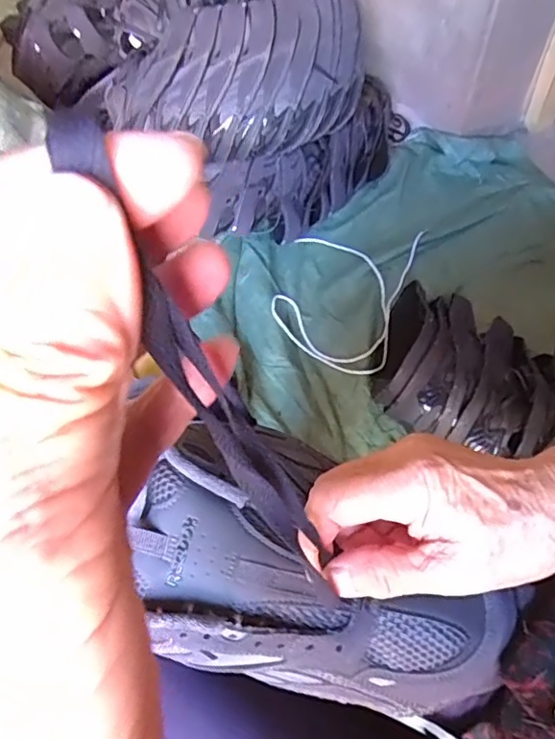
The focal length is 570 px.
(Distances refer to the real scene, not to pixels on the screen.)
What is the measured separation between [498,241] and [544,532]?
0.911 m

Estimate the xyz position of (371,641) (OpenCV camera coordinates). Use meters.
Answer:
(0.046, 0.133, 0.279)

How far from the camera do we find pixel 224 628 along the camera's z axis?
271 mm

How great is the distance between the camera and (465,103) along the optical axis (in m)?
1.066

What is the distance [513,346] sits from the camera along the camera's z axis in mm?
817

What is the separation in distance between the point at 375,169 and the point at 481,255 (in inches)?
10.19

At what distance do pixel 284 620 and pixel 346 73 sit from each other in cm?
85.7

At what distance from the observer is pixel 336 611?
28.1cm

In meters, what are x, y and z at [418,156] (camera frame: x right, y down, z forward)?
(0.285, -0.431, 1.156)

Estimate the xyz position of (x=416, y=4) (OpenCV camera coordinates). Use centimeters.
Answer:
(24.5, -64.4, 100.8)

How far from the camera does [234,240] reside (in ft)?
3.351

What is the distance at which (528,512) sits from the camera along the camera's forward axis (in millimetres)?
253

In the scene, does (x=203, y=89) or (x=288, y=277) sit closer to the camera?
(x=203, y=89)

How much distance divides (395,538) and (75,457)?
0.740ft

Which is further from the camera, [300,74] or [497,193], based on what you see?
[497,193]

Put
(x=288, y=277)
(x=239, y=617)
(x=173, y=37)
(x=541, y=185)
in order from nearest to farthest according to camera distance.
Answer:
(x=239, y=617), (x=173, y=37), (x=288, y=277), (x=541, y=185)

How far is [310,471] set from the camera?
32.7 cm

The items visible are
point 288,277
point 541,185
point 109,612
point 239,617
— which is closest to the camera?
point 109,612

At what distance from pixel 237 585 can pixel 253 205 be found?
77.6cm

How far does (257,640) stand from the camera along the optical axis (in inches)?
10.76

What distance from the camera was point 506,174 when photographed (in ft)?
3.660

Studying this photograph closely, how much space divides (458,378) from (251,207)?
1.458 feet

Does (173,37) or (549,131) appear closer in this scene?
(173,37)
